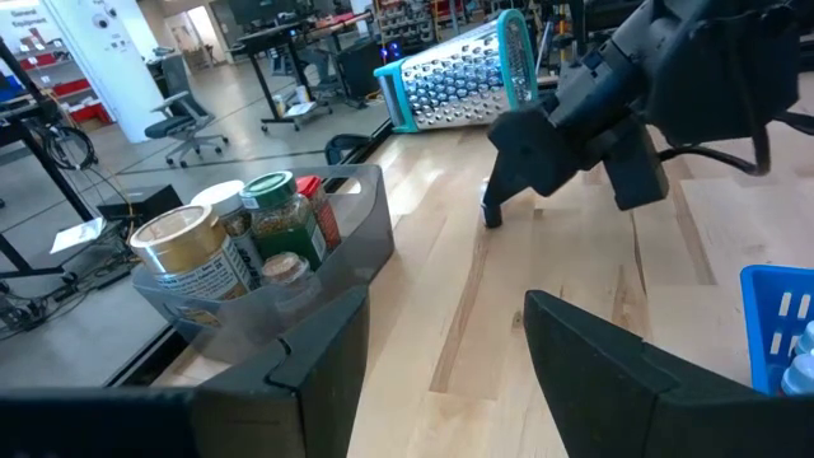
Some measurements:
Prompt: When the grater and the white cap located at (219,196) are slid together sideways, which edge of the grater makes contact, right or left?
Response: left

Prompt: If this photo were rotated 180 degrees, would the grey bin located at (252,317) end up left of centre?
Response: no

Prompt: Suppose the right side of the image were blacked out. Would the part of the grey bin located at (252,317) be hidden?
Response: no

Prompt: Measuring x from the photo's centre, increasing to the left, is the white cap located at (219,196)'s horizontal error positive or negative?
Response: positive

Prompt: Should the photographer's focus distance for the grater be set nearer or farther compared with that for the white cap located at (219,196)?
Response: farther

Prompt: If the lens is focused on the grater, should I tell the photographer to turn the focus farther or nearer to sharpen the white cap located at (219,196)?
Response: nearer

